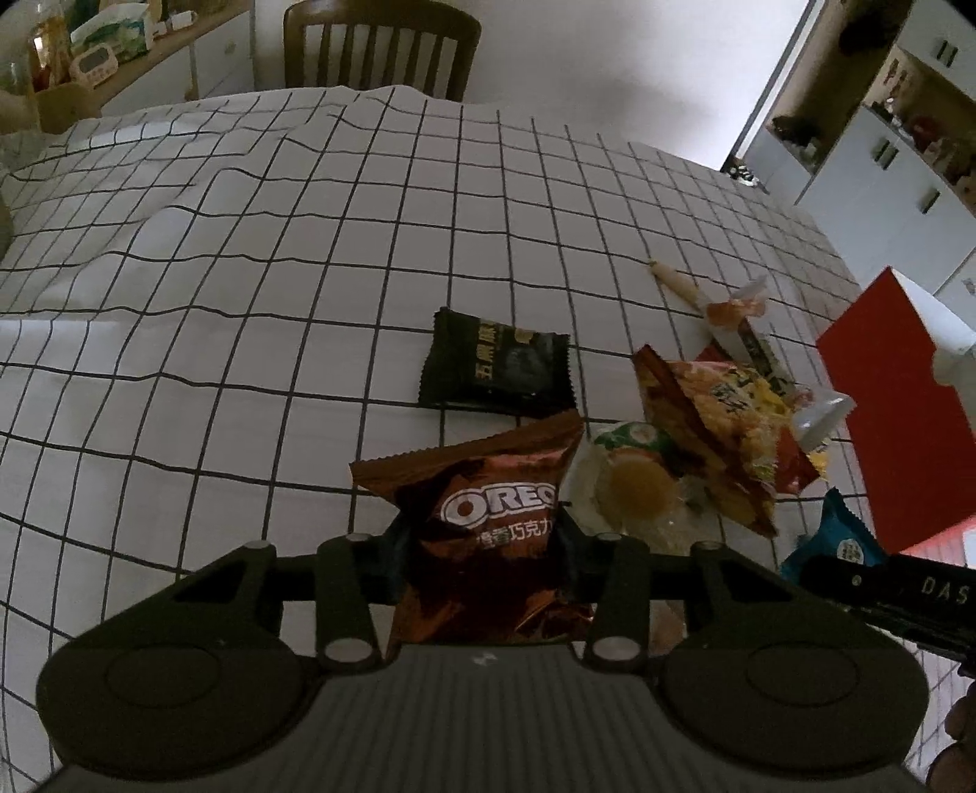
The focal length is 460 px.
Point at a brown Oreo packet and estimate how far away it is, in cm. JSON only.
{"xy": [488, 488], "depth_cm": 13.1}
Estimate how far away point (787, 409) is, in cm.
19.8
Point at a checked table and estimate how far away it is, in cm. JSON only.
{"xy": [244, 305], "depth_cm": 23.0}
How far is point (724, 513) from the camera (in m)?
0.18
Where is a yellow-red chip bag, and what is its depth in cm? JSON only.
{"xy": [726, 427], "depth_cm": 17.9}
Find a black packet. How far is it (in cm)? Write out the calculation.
Position in the image: (498, 369)
Edge pixels: (426, 357), (568, 370)
Size in the image = √((568 − 426)² + (370 − 357)²) = 143 px
Actual size ≈ 7.1 cm
Distance from the camera = focal length × actual size / size in the image = 460 × 7.1 / 143 = 22.8 cm
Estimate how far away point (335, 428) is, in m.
0.21
